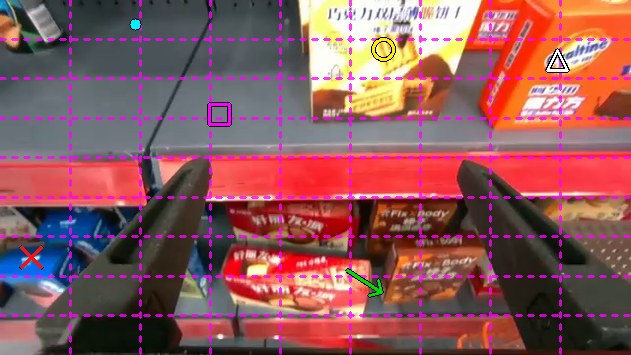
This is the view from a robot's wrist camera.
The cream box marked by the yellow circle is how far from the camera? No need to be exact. It's about 26 cm away.
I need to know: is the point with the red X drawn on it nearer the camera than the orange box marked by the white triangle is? No
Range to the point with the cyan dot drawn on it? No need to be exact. The camera is 46 cm from the point with the cyan dot drawn on it.
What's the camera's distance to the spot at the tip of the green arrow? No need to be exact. Looks like 58 cm.
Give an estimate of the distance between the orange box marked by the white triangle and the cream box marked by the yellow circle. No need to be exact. They're about 13 cm apart.
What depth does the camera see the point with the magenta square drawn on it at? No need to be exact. Somewhere near 31 cm.
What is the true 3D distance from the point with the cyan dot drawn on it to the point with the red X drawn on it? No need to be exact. It's about 36 cm.
